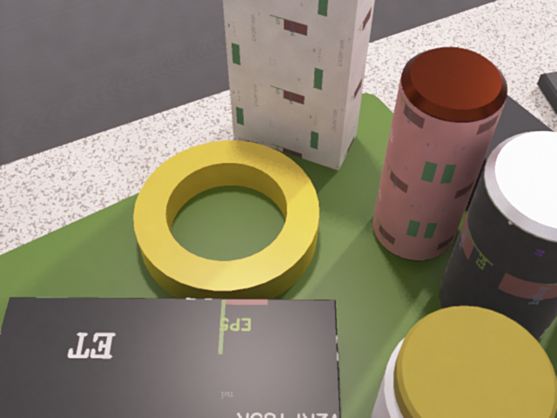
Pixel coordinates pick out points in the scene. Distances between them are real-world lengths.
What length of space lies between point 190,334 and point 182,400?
1.40 inches

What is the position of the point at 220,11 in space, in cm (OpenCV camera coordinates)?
(-7.3, -24.9, 86.7)

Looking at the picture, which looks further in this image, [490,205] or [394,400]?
[490,205]

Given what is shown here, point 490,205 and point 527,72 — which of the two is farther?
point 527,72

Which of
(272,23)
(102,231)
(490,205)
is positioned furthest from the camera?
(102,231)

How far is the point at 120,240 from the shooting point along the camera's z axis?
444mm

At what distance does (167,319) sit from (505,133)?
0.770ft

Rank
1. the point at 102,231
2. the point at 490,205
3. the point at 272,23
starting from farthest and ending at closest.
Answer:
the point at 102,231, the point at 272,23, the point at 490,205

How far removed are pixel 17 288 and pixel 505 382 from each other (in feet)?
0.954

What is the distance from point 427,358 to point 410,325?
4.81 inches

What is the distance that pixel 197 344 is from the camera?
1.182ft

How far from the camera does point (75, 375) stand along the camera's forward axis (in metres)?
0.350

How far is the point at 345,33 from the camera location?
1.257ft

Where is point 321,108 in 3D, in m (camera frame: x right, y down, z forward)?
(0.027, -0.064, 0.437)

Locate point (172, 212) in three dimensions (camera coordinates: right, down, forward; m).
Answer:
(-0.069, 0.003, 0.448)

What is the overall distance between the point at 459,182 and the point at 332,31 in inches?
4.33

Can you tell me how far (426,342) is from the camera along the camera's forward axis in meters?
0.291

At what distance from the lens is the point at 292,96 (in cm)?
44.0

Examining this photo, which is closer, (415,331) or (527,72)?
(415,331)

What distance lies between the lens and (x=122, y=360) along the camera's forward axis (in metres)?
0.355

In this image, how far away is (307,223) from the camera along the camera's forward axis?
0.422m

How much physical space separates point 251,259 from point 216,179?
0.079m

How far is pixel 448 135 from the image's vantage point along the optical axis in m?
0.337
